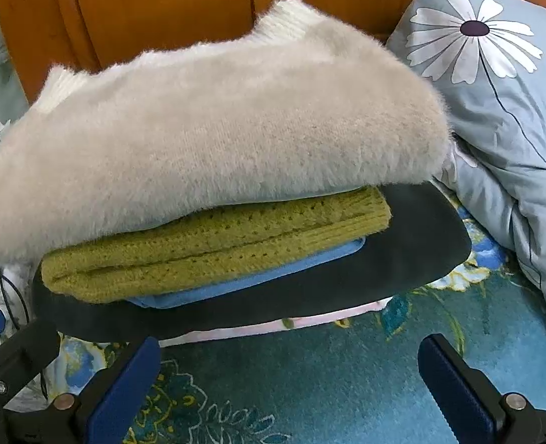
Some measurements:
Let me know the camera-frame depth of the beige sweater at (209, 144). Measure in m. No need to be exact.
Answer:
The beige sweater at (209, 144) sits 0.16 m from the camera.
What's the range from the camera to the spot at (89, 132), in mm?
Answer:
In camera coordinates, the spot at (89, 132) has a depth of 182 mm.
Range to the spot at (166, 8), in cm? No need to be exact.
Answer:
The spot at (166, 8) sits 42 cm from the camera.
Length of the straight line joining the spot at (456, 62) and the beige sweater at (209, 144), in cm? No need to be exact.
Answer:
distance from the spot at (456, 62) to the beige sweater at (209, 144) is roughly 40 cm
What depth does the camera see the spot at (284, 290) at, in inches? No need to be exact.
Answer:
In this image, the depth of the spot at (284, 290) is roughly 12 in.
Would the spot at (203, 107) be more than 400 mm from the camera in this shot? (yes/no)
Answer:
No.
